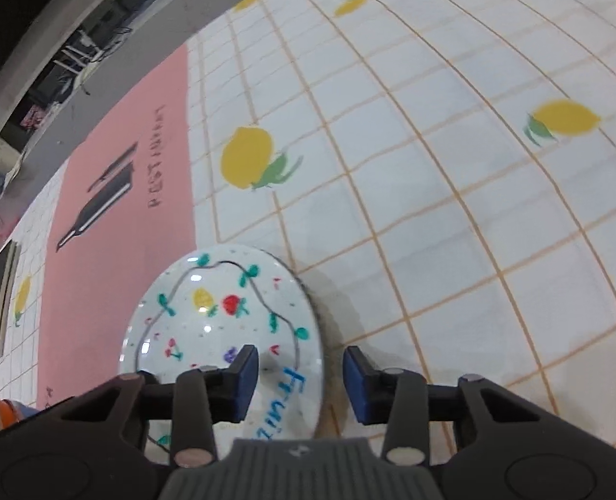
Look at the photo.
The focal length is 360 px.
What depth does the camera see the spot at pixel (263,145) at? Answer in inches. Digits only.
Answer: 10.0
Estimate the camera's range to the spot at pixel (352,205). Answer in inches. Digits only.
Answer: 7.8
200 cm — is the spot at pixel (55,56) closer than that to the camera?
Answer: yes
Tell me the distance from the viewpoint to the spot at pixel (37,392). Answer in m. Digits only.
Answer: 0.305
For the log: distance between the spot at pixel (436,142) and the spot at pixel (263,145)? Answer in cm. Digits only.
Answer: 12.4
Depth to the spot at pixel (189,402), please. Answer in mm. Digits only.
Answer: 74
